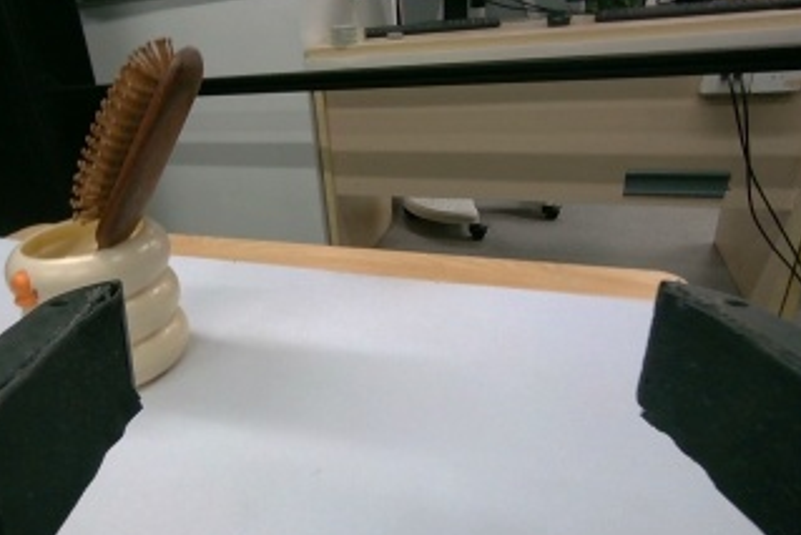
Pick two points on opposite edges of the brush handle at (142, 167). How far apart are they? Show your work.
Real size: about 12.9 cm
Edges: (107, 248), (195, 48)
Size in the image = sqrt((195 - 107)^2 + (248 - 48)^2) = 219 px
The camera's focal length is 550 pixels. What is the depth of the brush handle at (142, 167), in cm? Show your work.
Distance = focal length * real size / size in the image = 550 * 12.9 / 219 = 32.4 cm
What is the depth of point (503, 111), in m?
1.37
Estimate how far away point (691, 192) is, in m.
1.28
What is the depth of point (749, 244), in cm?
143.8
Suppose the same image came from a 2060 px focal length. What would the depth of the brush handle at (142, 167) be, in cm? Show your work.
Distance = focal length * real size / size in the image = 2060 * 12.9 / 219 = 121.3 cm
